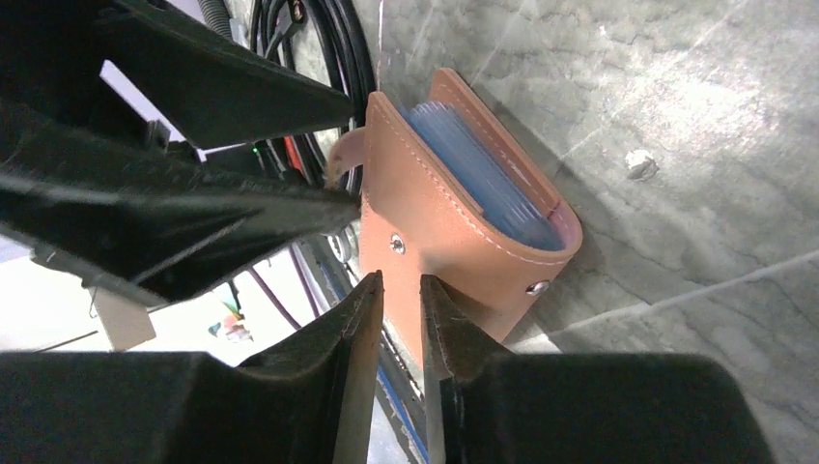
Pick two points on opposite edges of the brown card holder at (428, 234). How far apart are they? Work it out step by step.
Actual size ~ 7.8 cm
Edge pixels: (366, 126), (519, 318)
Size in the image = sqrt((519 - 366)**2 + (318 - 126)**2) = 246 px
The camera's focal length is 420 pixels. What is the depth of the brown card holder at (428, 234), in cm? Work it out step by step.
Distance from the camera = focal length * actual size / size in the image = 420 * 7.8 / 246 = 13.3 cm
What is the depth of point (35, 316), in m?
2.88
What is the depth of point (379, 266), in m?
0.18
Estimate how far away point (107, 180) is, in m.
0.11
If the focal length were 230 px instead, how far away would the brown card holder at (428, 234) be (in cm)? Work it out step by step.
Distance from the camera = focal length * actual size / size in the image = 230 * 7.8 / 246 = 7.3 cm
